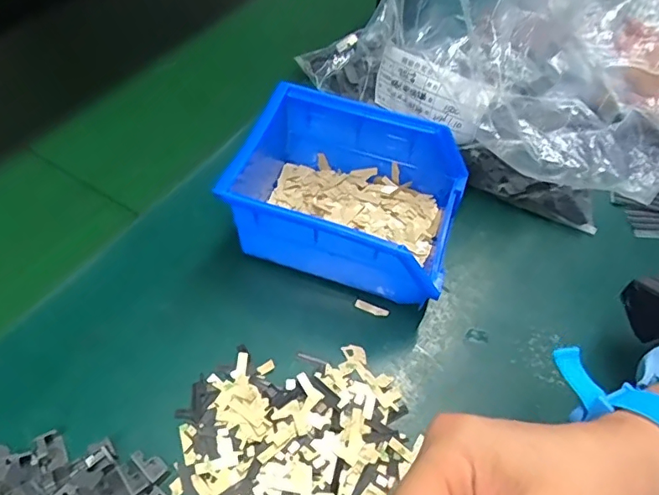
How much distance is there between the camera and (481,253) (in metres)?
0.368

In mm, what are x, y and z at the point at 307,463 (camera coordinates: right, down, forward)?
(-12, 114, 271)

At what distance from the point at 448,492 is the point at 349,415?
0.120 m

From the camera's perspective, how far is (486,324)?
33.5 centimetres

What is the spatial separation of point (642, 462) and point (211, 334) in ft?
0.754

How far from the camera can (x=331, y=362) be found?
31.0 centimetres

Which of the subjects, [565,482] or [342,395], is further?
[342,395]

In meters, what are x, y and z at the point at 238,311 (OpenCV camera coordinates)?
(-0.058, 0.041, 0.328)

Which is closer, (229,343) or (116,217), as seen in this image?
(229,343)

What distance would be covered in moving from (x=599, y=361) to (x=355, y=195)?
0.192 meters

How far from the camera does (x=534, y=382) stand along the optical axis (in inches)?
12.29

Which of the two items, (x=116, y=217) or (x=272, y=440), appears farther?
(x=116, y=217)

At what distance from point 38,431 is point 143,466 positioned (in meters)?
0.062

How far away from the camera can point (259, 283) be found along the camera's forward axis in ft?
1.117

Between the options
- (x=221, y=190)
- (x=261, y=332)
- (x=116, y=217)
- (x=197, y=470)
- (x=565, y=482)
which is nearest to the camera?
(x=565, y=482)

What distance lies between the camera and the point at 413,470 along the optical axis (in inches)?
7.10

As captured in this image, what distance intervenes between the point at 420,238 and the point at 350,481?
160 mm

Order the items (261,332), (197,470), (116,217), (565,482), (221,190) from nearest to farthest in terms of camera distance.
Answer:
(565,482) < (197,470) < (221,190) < (261,332) < (116,217)

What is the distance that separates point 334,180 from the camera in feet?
1.231

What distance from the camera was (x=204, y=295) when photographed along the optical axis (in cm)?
33.2

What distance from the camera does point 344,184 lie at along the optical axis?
37.2 centimetres

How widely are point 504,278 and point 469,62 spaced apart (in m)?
0.149

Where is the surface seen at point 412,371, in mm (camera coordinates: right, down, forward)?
(51, 75, 312)
